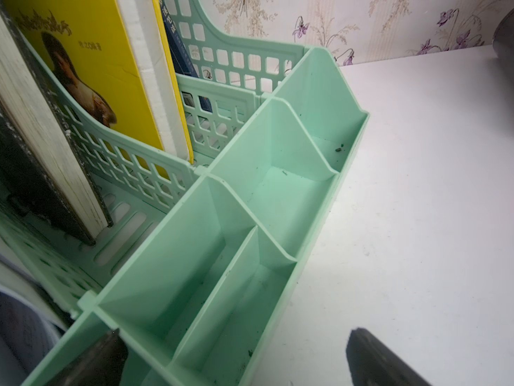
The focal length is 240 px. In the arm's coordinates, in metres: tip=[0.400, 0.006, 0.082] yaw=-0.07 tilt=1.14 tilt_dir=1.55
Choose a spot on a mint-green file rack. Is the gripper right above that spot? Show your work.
Mint-green file rack: pixel (305, 145)
Spot straight below the gripper: (244, 355)
Offset right in the image ≈ 0.051 m
Offset up in the image ≈ 0.129 m
Image right, in the arm's axes = (cos(yaw), sin(yaw)) = (cos(-0.07), sin(-0.07)) = (0.998, -0.070)
Image up, in the arm's axes = (-sin(yaw), cos(yaw)) = (0.070, 0.998)
Move = offset right × image right + offset up × image up = 0.051 × (0.998, -0.070) + 0.129 × (0.070, 0.998) = (0.060, 0.125) m
Target = tip + move = (0.400, 0.006) + (0.060, 0.125) = (0.460, 0.131) m
Distance to move = √(0.060² + 0.125²) = 0.139 m
Lined up (within 0.02 m)? 0.139 ≥ 0.02, so no
